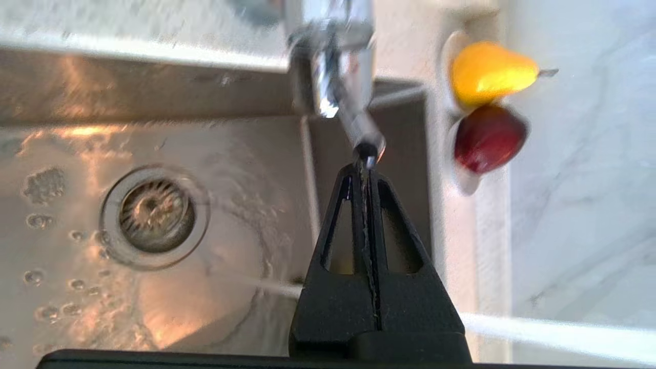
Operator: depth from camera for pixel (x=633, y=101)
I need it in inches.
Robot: Roughly 14.8 in.
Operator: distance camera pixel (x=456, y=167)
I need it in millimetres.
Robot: Roughly 436 mm from the viewpoint.
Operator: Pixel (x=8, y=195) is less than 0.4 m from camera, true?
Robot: Yep
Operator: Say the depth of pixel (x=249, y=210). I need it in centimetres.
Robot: About 44.8 cm from the camera.
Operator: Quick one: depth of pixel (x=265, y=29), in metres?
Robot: Somewhere near 0.218 m.
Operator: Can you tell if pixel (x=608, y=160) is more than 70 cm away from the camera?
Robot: Nope
